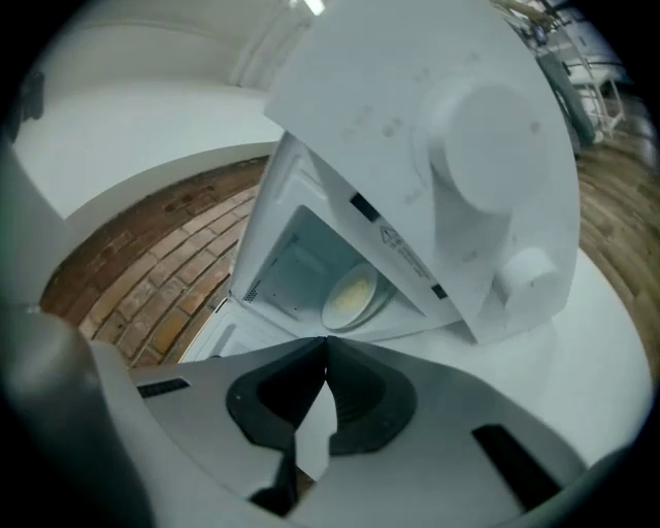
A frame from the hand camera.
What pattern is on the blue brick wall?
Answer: The bricks are reddish-brown and tan, not blue.
depth check: the surface at <302, 215> beyond the food at <353, 294>?
Answer: Nope.
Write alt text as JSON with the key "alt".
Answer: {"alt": "Wrist-camera view of a gripper in front of a white microwave with a plate of yellowish food inside"}
Say the depth of the surface at <223, 335>. (Unit: mm) No need to be exact.
Answer: Approximately 255mm.
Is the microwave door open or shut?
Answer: Open
